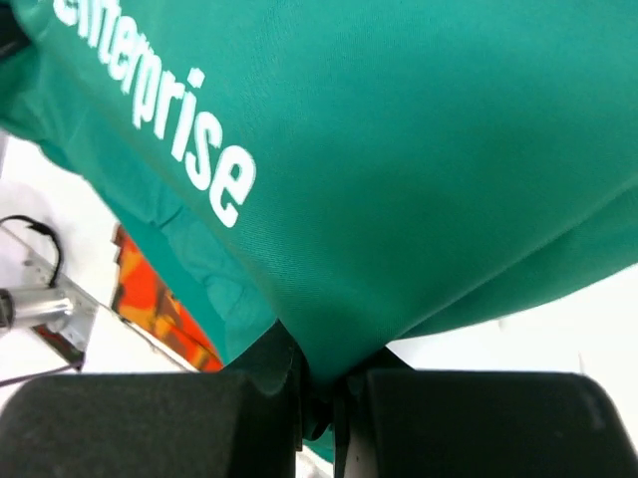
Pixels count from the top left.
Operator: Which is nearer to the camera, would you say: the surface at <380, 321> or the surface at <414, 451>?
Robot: the surface at <414, 451>
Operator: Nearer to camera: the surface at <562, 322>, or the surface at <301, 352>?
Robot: the surface at <301, 352>
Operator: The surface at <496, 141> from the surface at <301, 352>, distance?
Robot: 7.0 cm
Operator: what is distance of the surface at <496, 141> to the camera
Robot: 9.4 cm
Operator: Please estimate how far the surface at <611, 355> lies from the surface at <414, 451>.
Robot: 35.6 cm
